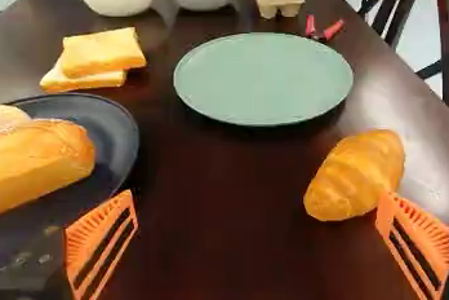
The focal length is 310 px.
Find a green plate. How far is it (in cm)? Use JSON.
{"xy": [250, 79], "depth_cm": 45.2}
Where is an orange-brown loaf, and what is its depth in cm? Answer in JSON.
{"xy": [13, 167], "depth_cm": 25.8}
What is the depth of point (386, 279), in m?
0.237
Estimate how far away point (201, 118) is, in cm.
39.1
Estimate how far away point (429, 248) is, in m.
0.131
